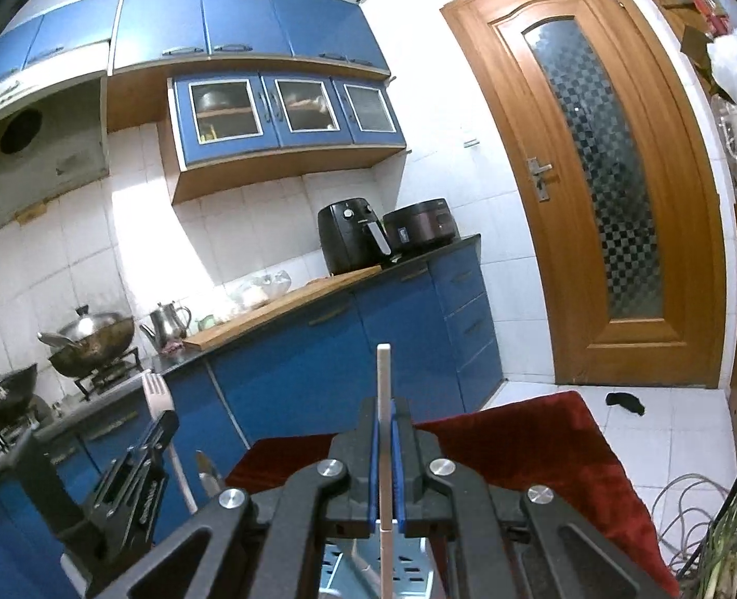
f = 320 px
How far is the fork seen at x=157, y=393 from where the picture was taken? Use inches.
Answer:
It's 9 in away.
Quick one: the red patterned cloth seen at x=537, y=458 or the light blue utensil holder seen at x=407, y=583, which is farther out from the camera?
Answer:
It would be the red patterned cloth.
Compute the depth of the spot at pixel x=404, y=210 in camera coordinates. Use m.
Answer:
It's roughly 1.35 m from the lens.
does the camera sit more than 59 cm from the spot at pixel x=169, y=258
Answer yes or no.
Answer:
Yes
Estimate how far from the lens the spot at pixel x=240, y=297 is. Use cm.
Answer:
About 95 cm from the camera.
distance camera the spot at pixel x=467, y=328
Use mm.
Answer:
It's 1334 mm away.
